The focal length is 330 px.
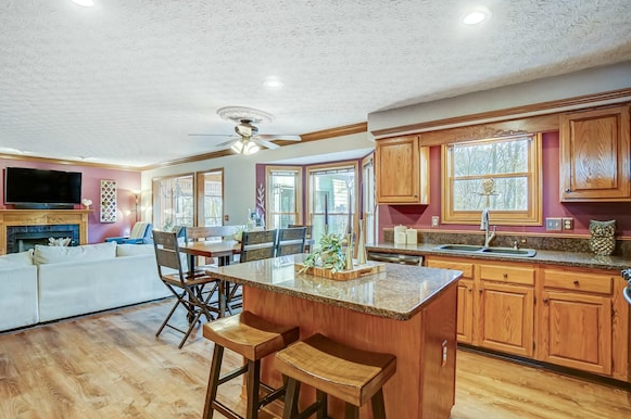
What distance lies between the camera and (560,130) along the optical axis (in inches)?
111

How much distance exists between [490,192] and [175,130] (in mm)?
4201

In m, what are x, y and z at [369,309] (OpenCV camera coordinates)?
(0.22, 0.41, 1.31)

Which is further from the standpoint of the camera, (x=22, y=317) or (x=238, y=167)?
(x=238, y=167)

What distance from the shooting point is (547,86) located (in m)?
2.81

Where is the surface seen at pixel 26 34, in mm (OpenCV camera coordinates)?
(-1869, -1134, 2170)

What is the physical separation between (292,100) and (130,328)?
9.81 feet

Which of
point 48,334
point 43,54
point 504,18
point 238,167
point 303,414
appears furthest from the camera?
point 238,167

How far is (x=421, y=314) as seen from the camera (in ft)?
4.73

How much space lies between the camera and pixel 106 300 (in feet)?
13.0

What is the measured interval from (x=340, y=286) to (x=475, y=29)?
1.82 metres

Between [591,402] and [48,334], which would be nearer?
[591,402]

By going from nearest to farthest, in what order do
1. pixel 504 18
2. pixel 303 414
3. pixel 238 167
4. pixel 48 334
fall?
1. pixel 303 414
2. pixel 504 18
3. pixel 48 334
4. pixel 238 167

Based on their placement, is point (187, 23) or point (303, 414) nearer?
point (303, 414)

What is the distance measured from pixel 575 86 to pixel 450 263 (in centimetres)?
178

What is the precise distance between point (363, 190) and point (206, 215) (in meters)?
3.78

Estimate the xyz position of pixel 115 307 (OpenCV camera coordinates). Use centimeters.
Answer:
(-248, 122, 407)

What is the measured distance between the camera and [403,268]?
211cm

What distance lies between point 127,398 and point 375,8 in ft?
9.66

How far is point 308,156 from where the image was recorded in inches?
203

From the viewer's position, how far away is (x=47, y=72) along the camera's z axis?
2786 millimetres

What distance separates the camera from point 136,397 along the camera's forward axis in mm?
2233

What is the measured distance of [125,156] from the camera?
7.05m
